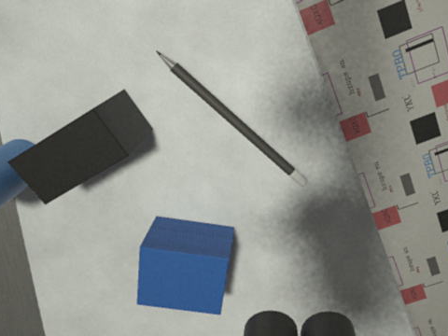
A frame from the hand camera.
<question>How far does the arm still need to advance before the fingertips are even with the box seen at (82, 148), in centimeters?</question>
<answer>About 16.3 cm.</answer>
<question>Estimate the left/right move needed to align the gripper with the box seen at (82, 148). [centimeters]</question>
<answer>12.8 cm to the left.</answer>
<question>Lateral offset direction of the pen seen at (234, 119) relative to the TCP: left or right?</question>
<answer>Left.</answer>
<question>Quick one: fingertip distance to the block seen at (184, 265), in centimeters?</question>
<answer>About 21.7 cm.</answer>
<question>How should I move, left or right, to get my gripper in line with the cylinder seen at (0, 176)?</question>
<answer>Left.</answer>
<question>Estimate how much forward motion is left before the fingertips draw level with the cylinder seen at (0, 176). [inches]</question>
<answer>About 6.6 in.</answer>
